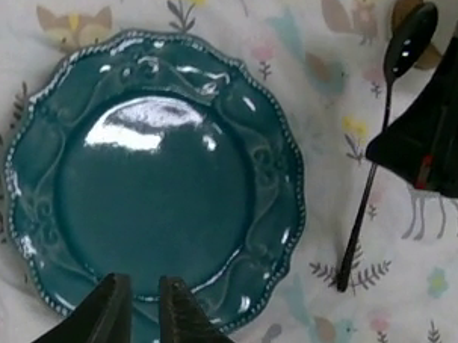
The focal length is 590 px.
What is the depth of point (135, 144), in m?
0.38
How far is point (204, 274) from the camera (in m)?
0.40
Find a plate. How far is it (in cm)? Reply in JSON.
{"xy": [153, 176], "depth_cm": 38.3}
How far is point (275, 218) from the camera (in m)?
0.41
